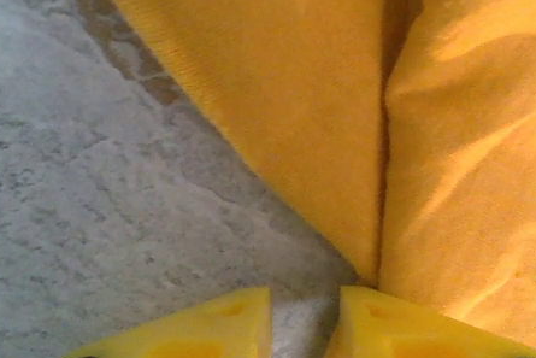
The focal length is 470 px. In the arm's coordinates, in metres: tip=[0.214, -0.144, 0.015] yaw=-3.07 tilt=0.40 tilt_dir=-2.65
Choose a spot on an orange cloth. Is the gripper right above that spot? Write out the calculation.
Orange cloth: at (404, 24)
Spot straight below the gripper: (297, 299)
Error right in the picture ≈ 0.017 m
Error up in the picture ≈ 0.054 m
Picture right, in the arm's axes = (cos(yaw), sin(yaw)) = (cos(-3.07), sin(-3.07)) = (-0.997, -0.072)
Picture up, in the arm's axes = (-sin(yaw), cos(yaw)) = (0.072, -0.997)
Move = error right × picture right + error up × picture up = 0.017 × (-0.997, -0.072) + 0.054 × (0.072, -0.997) = (-0.013, -0.055) m
Goal = tip + move = (0.214, -0.144) + (-0.013, -0.055) = (0.201, -0.199) m
Length of the move = √((-0.013)² + (-0.055)²) = 0.057 m
Lined up (within 0.02 m)? 0.057 ≥ 0.02, so no
